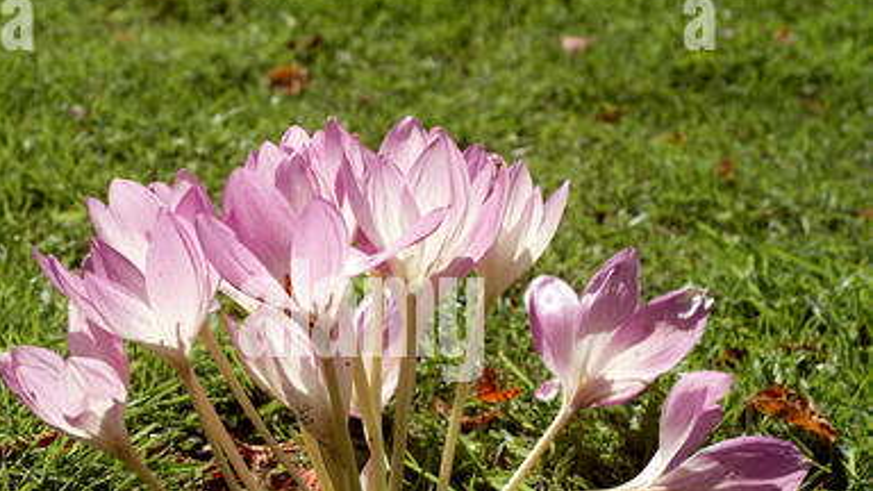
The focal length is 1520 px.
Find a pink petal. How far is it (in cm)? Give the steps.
Location: (655, 337)
Edge pixels: (605, 376), (708, 298)
Size in pixels = √((708 − 605)² + (376 − 298)²) = 129 px
Physical size ≈ 4.4 cm
Distance from the camera = focal length × physical size ÷ size in pixels = 1520 × 4.4 ÷ 129 = 51.8 cm
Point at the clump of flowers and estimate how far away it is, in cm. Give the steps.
Location: (358, 344)
Edge pixels: (44, 269), (801, 453)
Size in pixels = √((801 − 44)² + (453 − 269)²) = 779 px
Physical size ≈ 26.3 cm
Distance from the camera = focal length × physical size ÷ size in pixels = 1520 × 26.3 ÷ 779 = 51.3 cm
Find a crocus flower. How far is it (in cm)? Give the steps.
Location: (289, 237)
Edge pixels: (198, 219), (421, 239)
Size in pixels = √((421 − 198)² + (239 − 219)²) = 224 px
Physical size ≈ 7.1 cm
Distance from the camera = focal length × physical size ÷ size in pixels = 1520 × 7.1 ÷ 224 = 48.2 cm
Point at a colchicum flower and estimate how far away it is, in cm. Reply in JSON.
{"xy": [712, 471], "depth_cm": 53.0}
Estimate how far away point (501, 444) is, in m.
0.696
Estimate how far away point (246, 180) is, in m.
0.483
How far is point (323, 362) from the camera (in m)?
0.484
